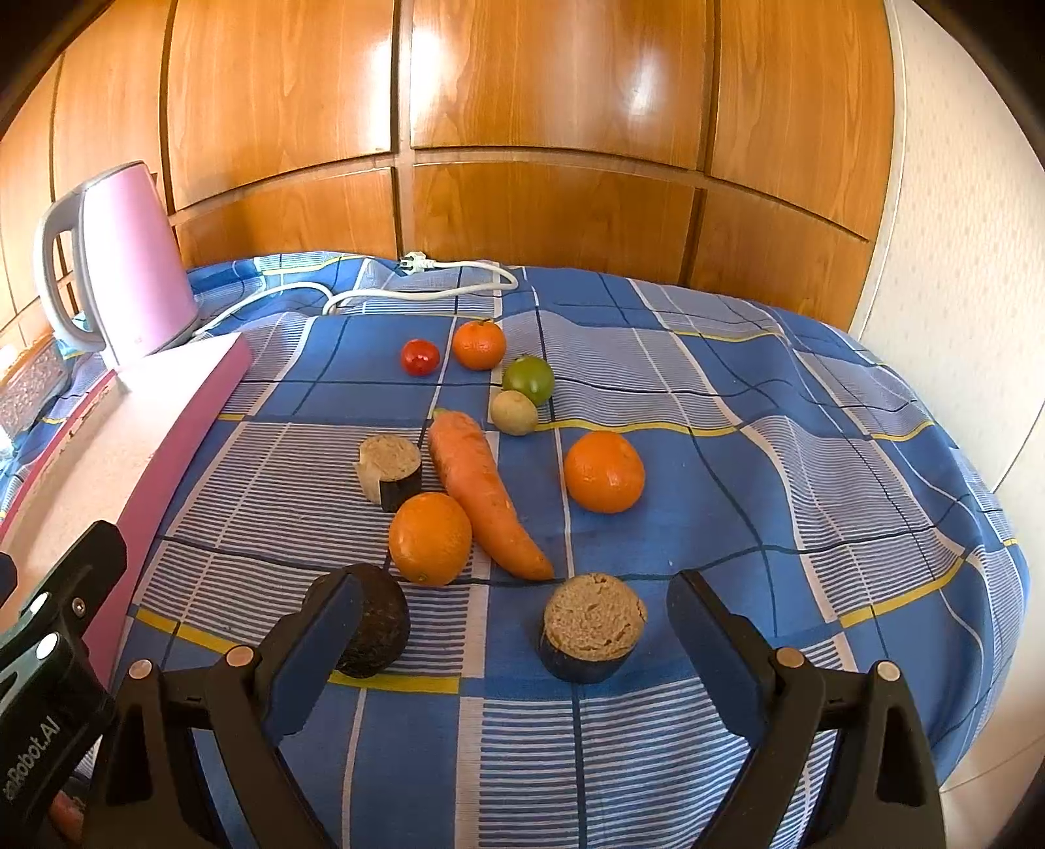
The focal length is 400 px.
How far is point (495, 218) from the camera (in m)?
0.441
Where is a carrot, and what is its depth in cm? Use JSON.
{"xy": [483, 490], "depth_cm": 17.4}
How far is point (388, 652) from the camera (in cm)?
11.9
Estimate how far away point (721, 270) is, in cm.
48.0
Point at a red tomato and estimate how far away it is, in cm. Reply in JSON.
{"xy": [419, 356], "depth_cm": 27.3}
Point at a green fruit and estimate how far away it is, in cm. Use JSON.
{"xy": [529, 379], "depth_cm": 24.4}
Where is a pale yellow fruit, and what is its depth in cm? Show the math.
Position in the image: (513, 411)
Opposite edges: (488, 413), (537, 413)
Size in pixels = 537 − 488 = 49 px
Real size ≈ 2.8 cm
Distance = focal length × real size / size in pixels = 400 × 2.8 / 49 = 22.9 cm
